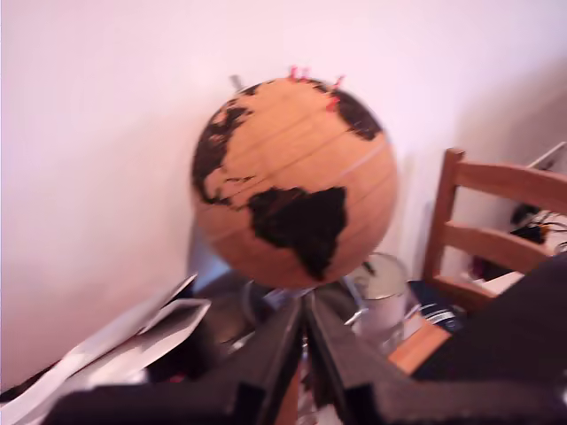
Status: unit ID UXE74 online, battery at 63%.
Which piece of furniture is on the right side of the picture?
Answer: It is a wooden chair with a slatted back.
What distance is the spot at (368, 302) from the camera at? No need to be exact.
Answer: about 570 mm
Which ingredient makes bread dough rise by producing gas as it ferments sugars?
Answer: Yeast makes bread dough rise.
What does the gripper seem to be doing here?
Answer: Reaching toward or holding a globe
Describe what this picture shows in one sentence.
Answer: A cork-coloured globe with black continents and a few red pins sits just beyond a dark gripper, with papers, a clear container and a wooden chair around it against a pale wall.
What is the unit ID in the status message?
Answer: The unit ID is UXE74.
Who's closer to the camera, the spot at (351, 279) or the spot at (274, 358)?
Answer: the spot at (274, 358)
